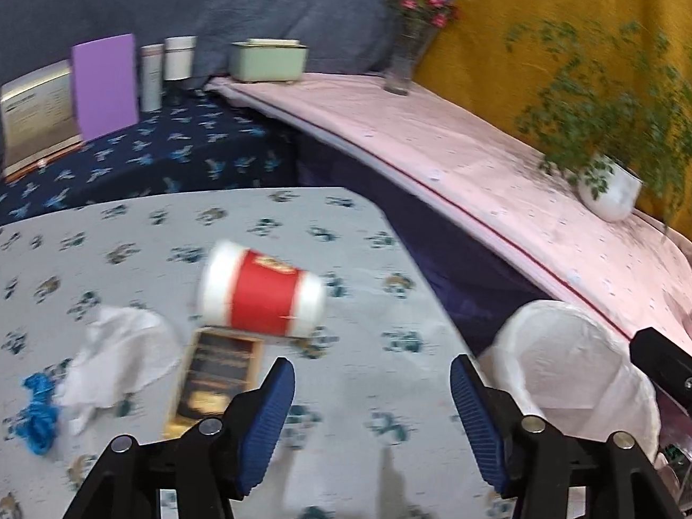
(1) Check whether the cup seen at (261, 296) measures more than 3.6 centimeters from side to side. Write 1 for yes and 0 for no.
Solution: 1
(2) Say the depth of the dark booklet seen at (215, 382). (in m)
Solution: About 0.20 meters.
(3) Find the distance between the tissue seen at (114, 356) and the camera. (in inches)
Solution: 7 inches, roughly.
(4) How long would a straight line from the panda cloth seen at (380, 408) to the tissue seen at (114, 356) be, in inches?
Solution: Roughly 8 inches in a straight line.
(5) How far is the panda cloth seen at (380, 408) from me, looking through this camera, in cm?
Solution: Approximately 23 centimeters.
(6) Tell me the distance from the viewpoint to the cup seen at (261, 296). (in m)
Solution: That's 0.22 meters.
